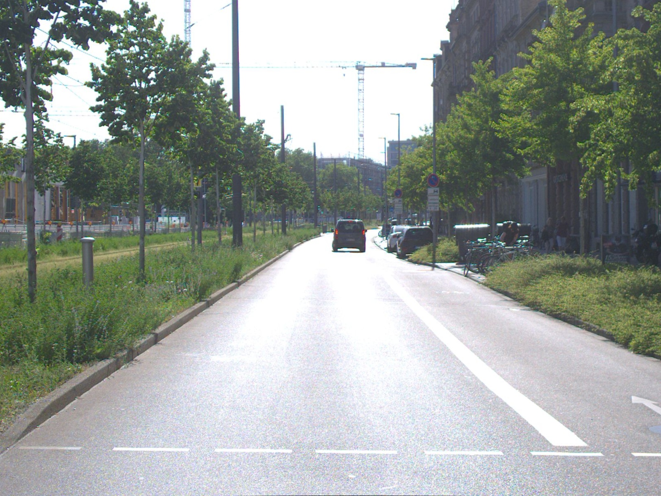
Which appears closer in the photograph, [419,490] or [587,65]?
[419,490]

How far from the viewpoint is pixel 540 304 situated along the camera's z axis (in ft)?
92.9

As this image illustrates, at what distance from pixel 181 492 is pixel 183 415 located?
3366 millimetres

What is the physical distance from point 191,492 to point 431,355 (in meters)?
9.17

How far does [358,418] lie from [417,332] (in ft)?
31.2

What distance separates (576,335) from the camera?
21195 millimetres

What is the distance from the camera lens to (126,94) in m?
26.4

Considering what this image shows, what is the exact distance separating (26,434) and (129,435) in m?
0.74

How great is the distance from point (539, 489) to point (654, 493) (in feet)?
2.20

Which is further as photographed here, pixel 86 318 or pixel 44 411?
pixel 86 318

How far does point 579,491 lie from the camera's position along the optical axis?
328 inches

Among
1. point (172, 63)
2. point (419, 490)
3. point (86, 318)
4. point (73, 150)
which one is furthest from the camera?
point (73, 150)

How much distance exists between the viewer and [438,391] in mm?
13320

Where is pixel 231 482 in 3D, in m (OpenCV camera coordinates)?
(-0.59, 1.40, 8.51)

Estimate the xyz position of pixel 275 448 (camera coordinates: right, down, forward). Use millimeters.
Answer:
(-377, 1371, 9748)

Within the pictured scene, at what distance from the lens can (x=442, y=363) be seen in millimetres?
16069

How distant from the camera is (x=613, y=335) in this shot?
20.8m

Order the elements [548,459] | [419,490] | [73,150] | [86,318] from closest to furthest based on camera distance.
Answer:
[419,490] → [548,459] → [86,318] → [73,150]

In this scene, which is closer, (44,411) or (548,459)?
(548,459)

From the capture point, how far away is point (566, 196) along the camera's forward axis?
70082 mm

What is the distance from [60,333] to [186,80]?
12.6 metres

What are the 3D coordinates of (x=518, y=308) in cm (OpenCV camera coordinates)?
(371, 118, 2790)

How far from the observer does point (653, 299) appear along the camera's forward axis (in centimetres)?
2202
